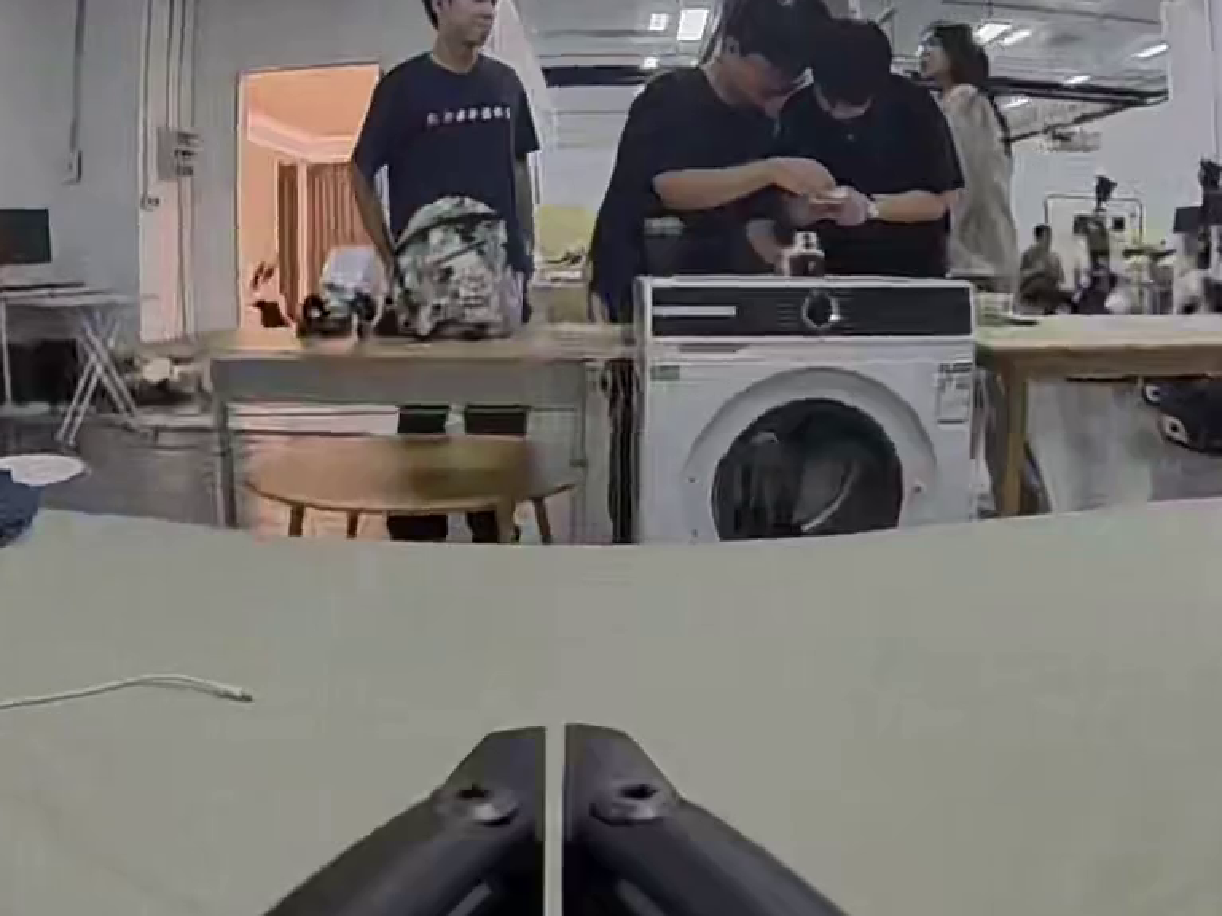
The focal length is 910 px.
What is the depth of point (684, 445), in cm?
151.7
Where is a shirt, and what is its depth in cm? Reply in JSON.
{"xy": [445, 131], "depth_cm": 235.4}
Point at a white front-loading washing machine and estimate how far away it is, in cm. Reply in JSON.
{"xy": [795, 403], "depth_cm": 149.7}
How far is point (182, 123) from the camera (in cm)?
628.5
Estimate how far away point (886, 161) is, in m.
2.048
